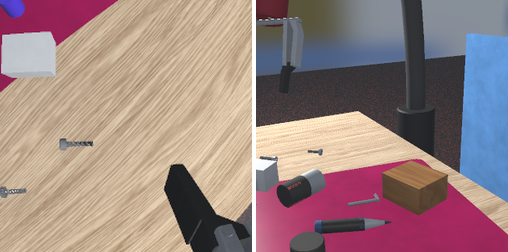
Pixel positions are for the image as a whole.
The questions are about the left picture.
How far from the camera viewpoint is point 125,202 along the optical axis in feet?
0.79

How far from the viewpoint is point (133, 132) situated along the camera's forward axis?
9.29 inches

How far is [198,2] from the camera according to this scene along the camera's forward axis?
23.9cm

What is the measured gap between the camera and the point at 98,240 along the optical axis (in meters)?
0.24

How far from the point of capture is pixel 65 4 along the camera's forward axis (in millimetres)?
213

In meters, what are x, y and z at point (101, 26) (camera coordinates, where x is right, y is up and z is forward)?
(-0.022, 0.098, 0.223)

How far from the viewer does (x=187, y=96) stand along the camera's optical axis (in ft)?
0.80

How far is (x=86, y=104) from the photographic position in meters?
0.23

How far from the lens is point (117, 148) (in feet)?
0.77

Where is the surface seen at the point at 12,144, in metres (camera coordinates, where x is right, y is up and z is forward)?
(-0.110, -0.020, 0.217)

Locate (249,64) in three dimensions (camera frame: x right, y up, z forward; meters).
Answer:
(0.149, 0.067, 0.254)

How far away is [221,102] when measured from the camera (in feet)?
0.82
